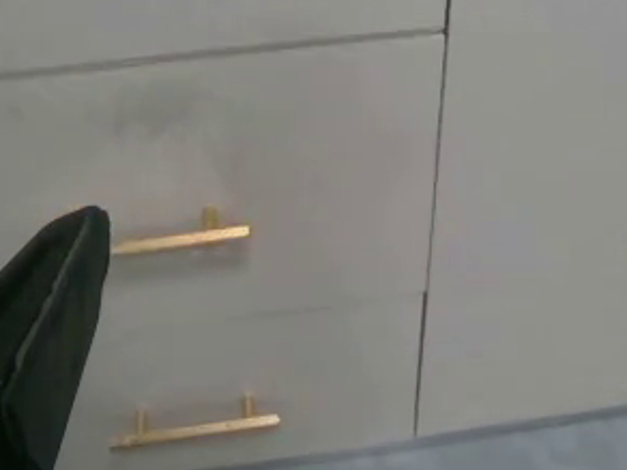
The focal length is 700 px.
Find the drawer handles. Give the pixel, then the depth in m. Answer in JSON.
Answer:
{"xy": [179, 241], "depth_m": 0.456}

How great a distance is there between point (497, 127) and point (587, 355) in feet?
1.044

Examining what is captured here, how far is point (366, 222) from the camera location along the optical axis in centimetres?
49.1

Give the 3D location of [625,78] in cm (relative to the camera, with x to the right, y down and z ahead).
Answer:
(19.7, -9.9, 43.9)

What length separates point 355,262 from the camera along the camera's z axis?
519mm

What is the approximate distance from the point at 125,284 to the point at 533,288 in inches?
12.82

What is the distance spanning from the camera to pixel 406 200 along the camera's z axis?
48.4 cm

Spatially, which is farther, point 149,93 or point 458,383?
point 458,383

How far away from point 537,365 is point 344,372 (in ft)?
0.638

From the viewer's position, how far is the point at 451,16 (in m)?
0.390

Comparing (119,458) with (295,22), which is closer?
(295,22)

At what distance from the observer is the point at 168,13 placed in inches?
14.34

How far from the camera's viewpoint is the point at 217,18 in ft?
1.214

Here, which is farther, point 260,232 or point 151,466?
point 151,466

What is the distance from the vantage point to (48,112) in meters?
0.392

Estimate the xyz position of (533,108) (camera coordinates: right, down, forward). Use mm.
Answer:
(140, -81, 444)

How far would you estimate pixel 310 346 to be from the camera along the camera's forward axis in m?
0.582

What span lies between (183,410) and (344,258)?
21.8 centimetres
